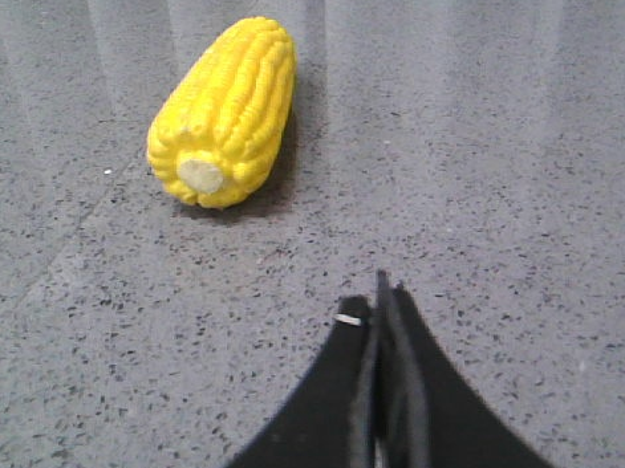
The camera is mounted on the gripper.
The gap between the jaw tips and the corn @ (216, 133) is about 0.154m.
